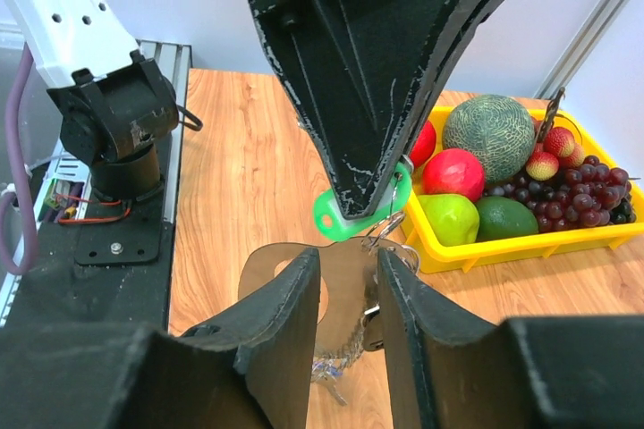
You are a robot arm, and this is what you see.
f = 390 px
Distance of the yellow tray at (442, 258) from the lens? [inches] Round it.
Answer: About 15 inches
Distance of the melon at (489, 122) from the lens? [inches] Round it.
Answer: About 19 inches
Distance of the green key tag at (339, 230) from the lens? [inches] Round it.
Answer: About 6 inches
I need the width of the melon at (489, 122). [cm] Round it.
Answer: About 11 centimeters
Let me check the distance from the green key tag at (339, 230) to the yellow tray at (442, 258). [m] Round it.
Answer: About 0.25 meters
